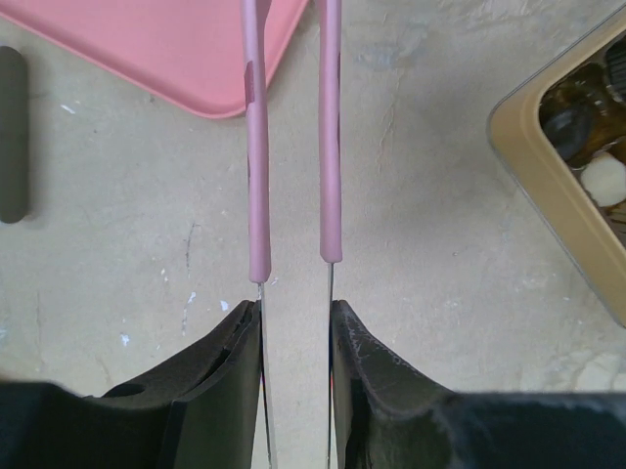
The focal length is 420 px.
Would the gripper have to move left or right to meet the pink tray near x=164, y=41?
Left.
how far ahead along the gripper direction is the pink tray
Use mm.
175 millimeters.
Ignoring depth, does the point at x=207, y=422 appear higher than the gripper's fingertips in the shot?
No.
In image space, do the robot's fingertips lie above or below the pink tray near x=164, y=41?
Below.
